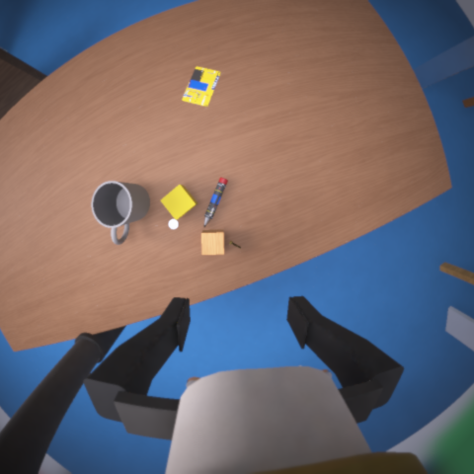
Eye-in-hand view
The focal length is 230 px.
Input: From the camera's perspective on the wrist, up or down to point at the block @ (179, 201)?
Output: up
Input: so is the card @ (201, 86) left of the tool tip or what
Output: yes
Input: Is the fingertip distance to the cube @ (212, 242) shorter than 18 centimetres?
Output: no
